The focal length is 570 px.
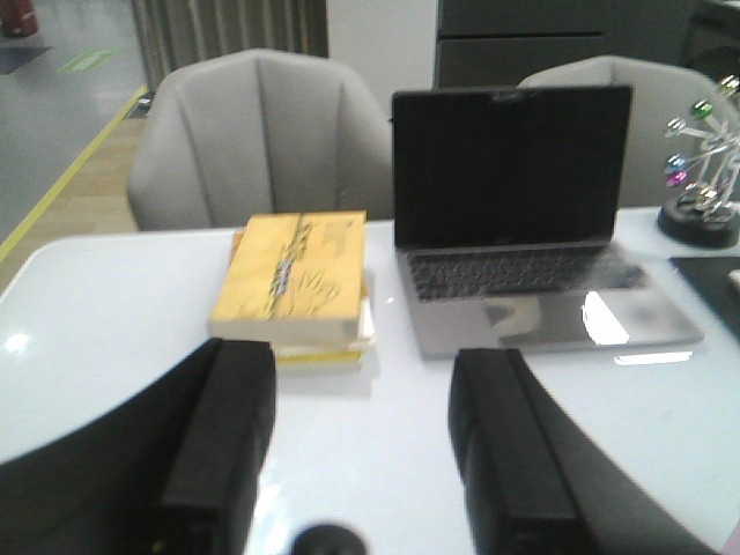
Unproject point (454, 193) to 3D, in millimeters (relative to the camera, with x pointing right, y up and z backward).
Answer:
(107, 74, -724)

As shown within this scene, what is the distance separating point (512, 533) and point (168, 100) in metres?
1.02

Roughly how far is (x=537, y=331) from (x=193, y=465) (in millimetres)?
569

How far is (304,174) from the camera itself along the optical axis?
1.08m

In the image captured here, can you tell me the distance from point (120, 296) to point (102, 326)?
0.179ft

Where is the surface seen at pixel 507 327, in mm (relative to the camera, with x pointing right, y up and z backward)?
(147, -82, -614)

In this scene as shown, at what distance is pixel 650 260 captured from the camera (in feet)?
2.45

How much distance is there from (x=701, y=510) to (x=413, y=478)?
22.4cm

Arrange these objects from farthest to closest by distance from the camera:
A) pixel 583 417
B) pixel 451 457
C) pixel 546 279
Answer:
pixel 546 279 → pixel 583 417 → pixel 451 457

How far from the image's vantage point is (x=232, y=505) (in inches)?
3.10

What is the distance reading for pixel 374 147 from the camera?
3.285 feet

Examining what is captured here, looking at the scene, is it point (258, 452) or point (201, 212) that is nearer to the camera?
point (258, 452)

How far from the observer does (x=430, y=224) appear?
2.420 feet

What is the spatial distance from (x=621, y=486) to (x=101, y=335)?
635 millimetres

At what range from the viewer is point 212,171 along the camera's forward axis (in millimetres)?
1021

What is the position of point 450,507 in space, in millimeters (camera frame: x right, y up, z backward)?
(62, -199, -446)

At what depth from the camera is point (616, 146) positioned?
724 millimetres

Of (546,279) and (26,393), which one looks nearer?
(26,393)

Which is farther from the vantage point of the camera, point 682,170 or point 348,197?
point 348,197

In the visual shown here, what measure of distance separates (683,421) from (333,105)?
2.438 ft

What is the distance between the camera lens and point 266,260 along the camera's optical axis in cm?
62.6

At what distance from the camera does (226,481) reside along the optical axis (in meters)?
0.08

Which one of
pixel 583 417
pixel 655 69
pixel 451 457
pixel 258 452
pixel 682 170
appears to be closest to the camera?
pixel 258 452
